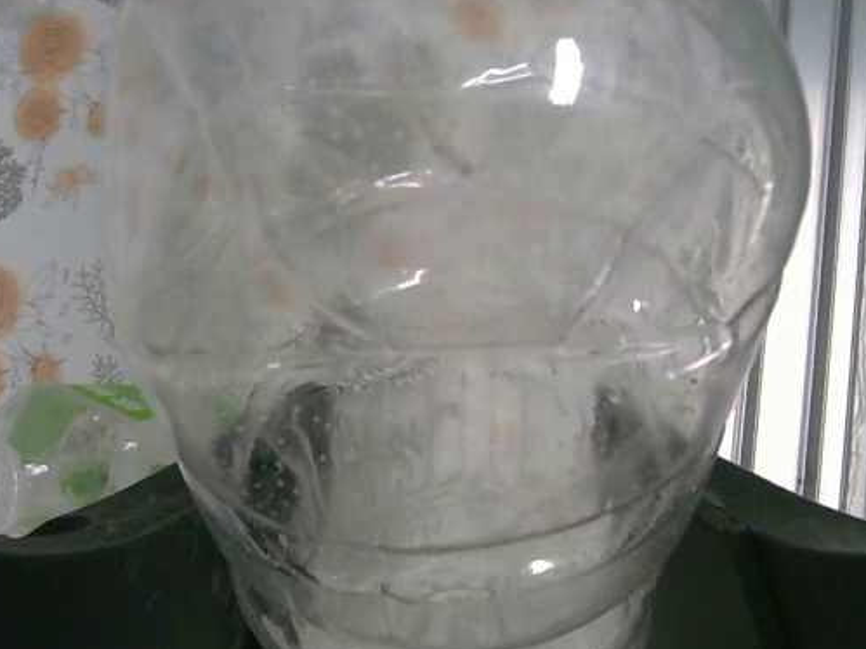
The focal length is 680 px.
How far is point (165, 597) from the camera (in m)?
0.07
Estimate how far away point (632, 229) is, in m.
0.30
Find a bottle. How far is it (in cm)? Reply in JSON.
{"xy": [455, 183], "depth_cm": 29.9}
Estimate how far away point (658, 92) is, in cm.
31.5
